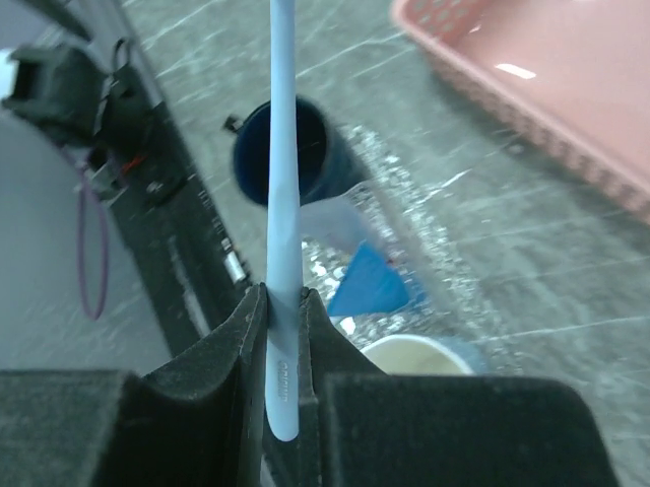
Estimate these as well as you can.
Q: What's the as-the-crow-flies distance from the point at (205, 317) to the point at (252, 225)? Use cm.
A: 10.6
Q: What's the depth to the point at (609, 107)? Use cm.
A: 32.8
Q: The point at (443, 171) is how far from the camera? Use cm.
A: 37.3
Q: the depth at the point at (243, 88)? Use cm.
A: 47.4
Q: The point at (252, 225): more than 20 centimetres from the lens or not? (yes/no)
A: yes
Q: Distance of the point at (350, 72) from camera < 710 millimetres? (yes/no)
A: yes
